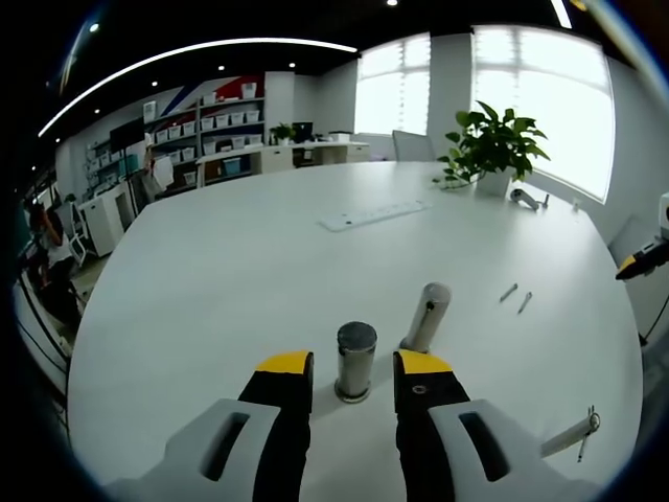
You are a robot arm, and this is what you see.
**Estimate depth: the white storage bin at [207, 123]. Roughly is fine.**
about 125 inches

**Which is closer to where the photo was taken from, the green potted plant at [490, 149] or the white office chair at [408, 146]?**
the green potted plant

